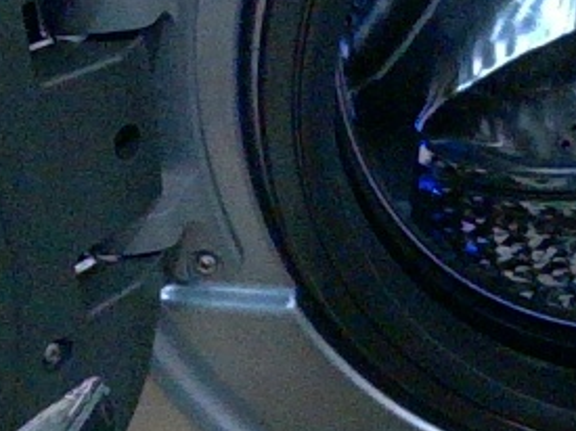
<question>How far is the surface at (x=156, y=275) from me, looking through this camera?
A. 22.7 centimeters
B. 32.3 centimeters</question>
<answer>B</answer>
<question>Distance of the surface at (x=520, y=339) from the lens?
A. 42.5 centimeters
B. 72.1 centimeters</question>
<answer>A</answer>
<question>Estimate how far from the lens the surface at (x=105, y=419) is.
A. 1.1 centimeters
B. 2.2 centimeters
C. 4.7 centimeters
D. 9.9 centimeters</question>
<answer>D</answer>
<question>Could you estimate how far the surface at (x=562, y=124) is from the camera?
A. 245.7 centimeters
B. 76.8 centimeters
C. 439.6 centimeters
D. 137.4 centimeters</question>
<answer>B</answer>
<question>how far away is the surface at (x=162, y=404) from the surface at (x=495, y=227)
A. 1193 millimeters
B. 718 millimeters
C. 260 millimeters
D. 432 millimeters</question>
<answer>D</answer>
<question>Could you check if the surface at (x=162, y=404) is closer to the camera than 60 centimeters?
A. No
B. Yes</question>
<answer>B</answer>
